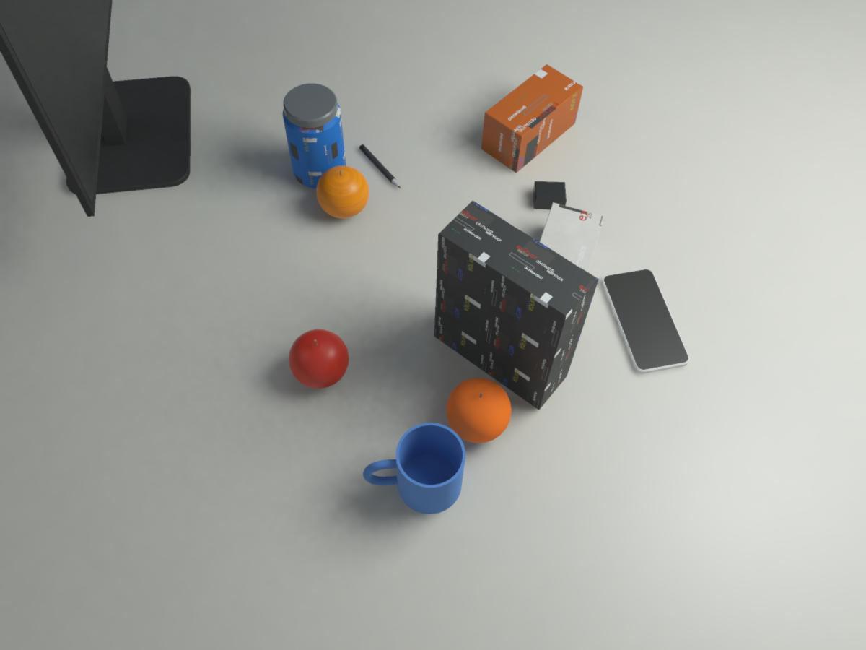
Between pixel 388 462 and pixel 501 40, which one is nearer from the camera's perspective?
pixel 388 462

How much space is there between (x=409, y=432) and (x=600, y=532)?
0.24 meters

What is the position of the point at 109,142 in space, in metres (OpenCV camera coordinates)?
(-0.464, -0.261, 1.188)

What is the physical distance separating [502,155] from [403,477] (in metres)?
0.53

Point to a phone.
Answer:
(644, 321)

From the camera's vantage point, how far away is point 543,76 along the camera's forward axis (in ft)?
3.92

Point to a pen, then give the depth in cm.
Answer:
(379,165), 118.6 cm

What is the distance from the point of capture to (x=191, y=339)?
1038 mm

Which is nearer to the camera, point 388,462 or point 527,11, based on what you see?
point 388,462

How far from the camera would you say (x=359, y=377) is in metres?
1.01

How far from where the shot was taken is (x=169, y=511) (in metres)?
0.92

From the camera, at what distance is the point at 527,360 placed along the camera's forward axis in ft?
3.05

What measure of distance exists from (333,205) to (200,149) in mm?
252

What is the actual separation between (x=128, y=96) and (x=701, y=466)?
0.96 m

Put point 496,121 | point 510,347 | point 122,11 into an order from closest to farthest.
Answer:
point 510,347 → point 496,121 → point 122,11

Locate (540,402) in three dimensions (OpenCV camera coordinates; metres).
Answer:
(0.127, 0.092, 0.978)

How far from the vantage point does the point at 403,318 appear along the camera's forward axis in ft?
3.48

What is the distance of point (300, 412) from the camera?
988mm

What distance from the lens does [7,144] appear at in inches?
47.45
